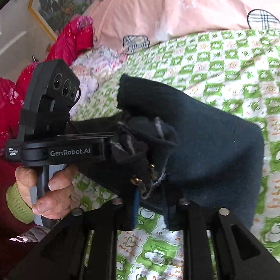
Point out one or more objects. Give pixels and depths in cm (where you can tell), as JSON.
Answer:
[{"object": "dark pants", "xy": [214, 151]}, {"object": "red padded garment", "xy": [68, 43], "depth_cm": 45.5}, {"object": "checked green quilt", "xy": [268, 86]}]

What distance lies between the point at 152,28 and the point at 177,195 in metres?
0.531

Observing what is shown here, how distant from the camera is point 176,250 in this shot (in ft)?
0.342

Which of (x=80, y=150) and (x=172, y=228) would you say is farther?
(x=80, y=150)

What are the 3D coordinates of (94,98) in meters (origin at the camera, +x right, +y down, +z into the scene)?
(-0.176, -0.161, 0.478)

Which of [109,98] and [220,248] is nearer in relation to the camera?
[220,248]

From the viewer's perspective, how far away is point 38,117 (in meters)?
0.095

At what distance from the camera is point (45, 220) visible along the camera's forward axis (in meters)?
0.107

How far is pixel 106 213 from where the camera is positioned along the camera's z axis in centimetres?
6.9

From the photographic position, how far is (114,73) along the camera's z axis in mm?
515

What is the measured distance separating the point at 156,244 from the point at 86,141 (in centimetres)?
13.4

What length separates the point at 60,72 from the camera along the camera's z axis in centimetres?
10.7

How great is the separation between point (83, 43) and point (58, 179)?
666 millimetres

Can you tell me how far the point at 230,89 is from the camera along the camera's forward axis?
18.6 cm

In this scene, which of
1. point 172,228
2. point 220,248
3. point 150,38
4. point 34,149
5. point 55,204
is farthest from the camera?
point 150,38

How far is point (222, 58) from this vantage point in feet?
0.747

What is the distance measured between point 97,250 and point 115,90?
0.427 m

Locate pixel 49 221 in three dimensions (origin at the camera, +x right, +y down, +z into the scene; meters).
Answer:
(-0.110, 0.094, 0.109)
